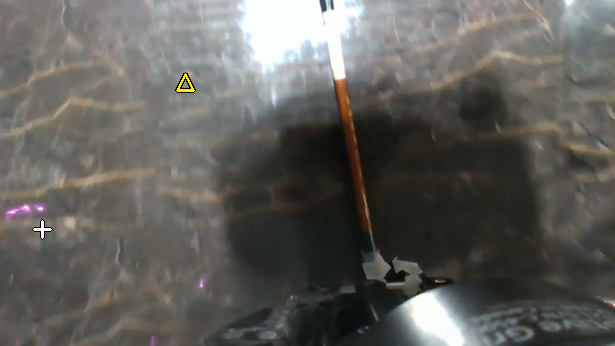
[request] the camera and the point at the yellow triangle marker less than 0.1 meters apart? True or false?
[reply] false
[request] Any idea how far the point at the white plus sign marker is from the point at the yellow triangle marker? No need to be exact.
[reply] 0.13 meters
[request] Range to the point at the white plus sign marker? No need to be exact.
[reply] 0.28 meters
